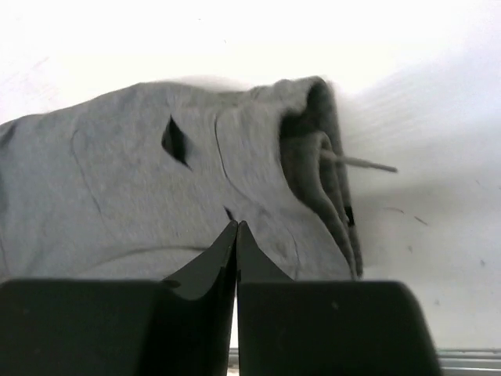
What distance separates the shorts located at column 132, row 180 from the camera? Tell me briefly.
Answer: About 0.31 meters from the camera.
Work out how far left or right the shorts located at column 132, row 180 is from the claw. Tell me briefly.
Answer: Just about 0.11 meters left.
